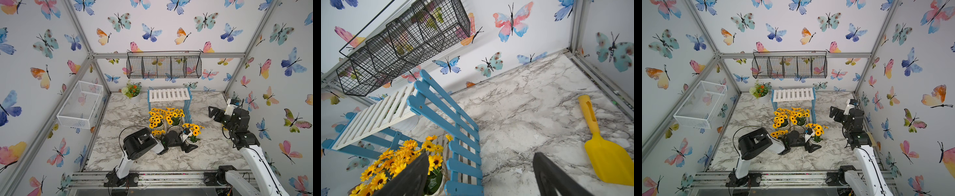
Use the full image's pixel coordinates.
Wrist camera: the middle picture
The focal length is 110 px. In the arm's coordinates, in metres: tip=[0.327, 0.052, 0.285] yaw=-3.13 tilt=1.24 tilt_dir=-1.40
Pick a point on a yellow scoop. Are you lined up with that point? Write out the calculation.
Yellow scoop: at (605, 153)
Spot straight below the gripper: (525, 190)
Error right in the picture ≈ 0.192 m
Error up in the picture ≈ 0.057 m
Picture right, in the arm's axes = (cos(yaw), sin(yaw)) = (cos(-3.13), sin(-3.13)) = (-1.000, -0.012)
Picture up, in the arm's axes = (-sin(yaw), cos(yaw)) = (0.012, -1.000)
Move = error right × picture right + error up × picture up = 0.192 × (-1.000, -0.012) + 0.057 × (0.012, -1.000) = (-0.191, -0.059) m
Goal = tip + move = (0.327, 0.052) + (-0.191, -0.059) = (0.136, -0.007) m
Length of the move = √((-0.191)² + (-0.059)²) = 0.200 m
Lined up (within 0.02 m)? 0.200 ≥ 0.02, so no
